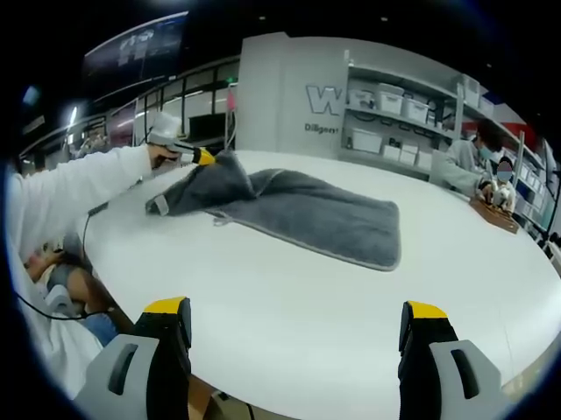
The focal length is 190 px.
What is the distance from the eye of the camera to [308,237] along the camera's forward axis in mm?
353

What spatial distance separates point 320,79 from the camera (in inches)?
84.74

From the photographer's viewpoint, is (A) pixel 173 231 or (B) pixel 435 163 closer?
(A) pixel 173 231

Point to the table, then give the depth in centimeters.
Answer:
(289, 306), 22.2 centimeters

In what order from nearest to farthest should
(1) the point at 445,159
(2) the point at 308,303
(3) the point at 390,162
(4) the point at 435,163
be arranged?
(2) the point at 308,303, (1) the point at 445,159, (4) the point at 435,163, (3) the point at 390,162

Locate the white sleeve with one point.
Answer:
(83, 187)

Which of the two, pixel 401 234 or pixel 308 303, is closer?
pixel 308 303

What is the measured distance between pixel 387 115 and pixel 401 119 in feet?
0.569

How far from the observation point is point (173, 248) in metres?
0.297

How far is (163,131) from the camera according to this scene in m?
0.304

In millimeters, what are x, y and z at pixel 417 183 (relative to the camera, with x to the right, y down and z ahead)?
(741, -207, 889)

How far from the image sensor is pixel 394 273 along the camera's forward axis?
280mm

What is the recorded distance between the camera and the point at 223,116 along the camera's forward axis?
267.6 centimetres

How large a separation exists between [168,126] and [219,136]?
106.79 inches

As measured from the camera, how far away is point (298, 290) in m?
0.249

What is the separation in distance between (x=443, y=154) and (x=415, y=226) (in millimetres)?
1213

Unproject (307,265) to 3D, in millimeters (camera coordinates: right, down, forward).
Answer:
(27, 77, 296)

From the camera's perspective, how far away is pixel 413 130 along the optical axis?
208.7 cm

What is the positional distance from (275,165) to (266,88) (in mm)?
2276
